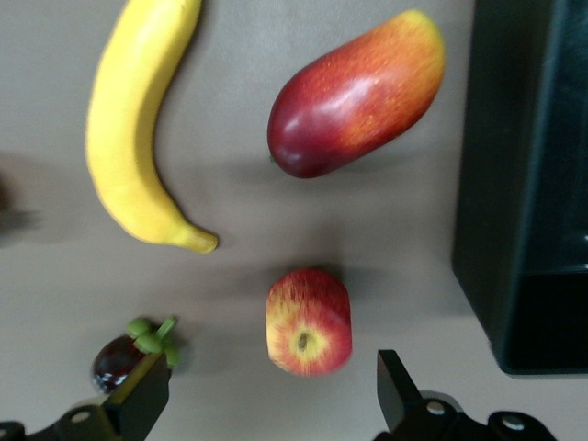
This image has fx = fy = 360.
Width-wise, the apple comes in at 59mm.
From the camera's viewpoint, the farther of the green cap and the banana is the green cap.
Measured from the camera, the apple is 241mm away.
As the crow flies, the green cap at (149, 343) to the apple at (309, 322) is 141mm.
